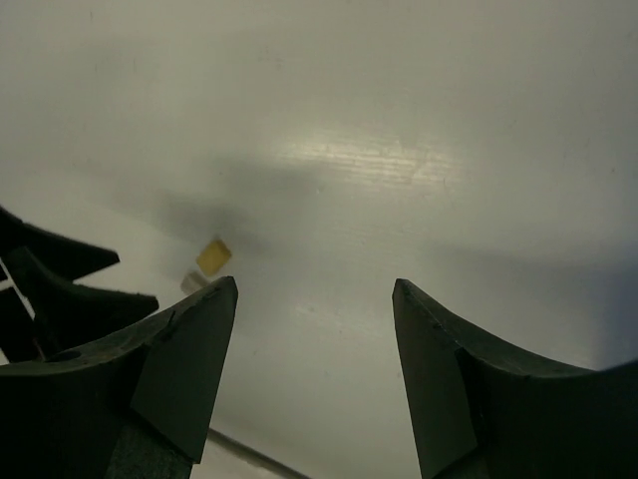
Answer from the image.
- Work out whether the spot at (525,36) or the spot at (110,27) is the more distant one.
- the spot at (110,27)
- Note to self: check how much farther the spot at (37,214) is from the camera than the spot at (511,325). In cm, please. A rough figure will do.
- 25 centimeters
- Let me check the distance from the spot at (511,325) to the spot at (525,36). In cm, please. A rough figure will do.
- 20 centimeters
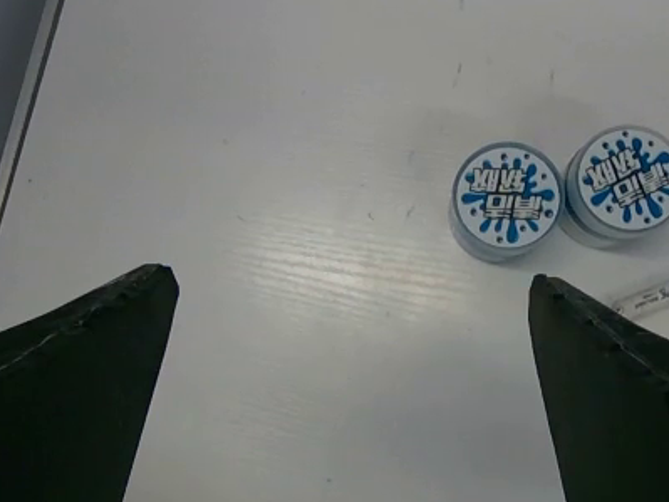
- Work out whether the spot at (99,195) or the spot at (104,439) is the more distant one.
- the spot at (99,195)
- Let me check the distance from the spot at (451,489) to the spot at (611,274). In cm, please. A rough figure will do.
- 17 centimeters
